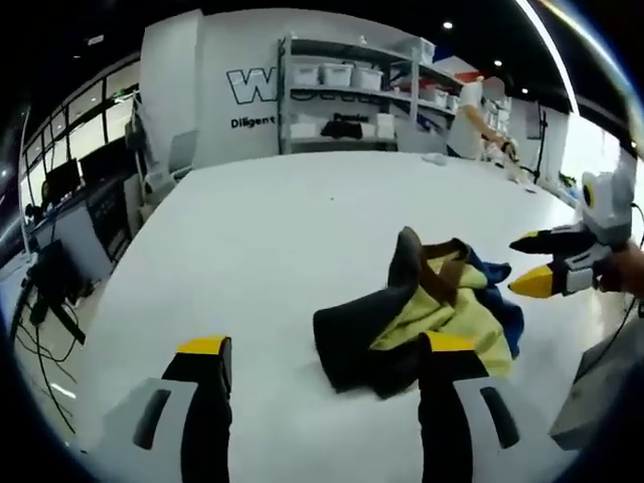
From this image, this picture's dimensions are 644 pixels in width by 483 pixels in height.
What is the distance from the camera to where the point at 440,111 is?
2.505m

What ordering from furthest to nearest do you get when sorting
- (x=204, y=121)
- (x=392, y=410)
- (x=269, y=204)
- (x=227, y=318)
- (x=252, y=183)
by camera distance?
(x=204, y=121), (x=252, y=183), (x=269, y=204), (x=227, y=318), (x=392, y=410)

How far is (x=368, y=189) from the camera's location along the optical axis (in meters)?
0.542

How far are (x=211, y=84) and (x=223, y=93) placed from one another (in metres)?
0.206

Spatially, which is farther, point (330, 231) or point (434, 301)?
point (330, 231)

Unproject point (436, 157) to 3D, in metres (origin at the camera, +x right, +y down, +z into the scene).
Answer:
(0.569, -0.437, 0.946)

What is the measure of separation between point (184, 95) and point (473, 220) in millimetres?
2502

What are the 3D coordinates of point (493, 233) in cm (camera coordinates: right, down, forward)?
(37.6, -1.7, 37.4)

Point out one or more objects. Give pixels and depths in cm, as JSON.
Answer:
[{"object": "garment", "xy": [423, 317], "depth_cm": 16.2}, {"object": "white bench", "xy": [272, 242], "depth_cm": 33.5}]

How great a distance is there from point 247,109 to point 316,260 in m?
2.481

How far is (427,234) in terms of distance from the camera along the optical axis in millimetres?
360

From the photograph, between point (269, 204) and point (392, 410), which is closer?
point (392, 410)

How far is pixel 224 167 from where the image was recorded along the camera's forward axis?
31.39 inches

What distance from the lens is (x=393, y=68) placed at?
88.91 inches

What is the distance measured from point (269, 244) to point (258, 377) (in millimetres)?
213

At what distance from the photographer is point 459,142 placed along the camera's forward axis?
132.5 cm

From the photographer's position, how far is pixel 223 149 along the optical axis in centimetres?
213.2

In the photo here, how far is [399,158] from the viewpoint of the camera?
963 mm
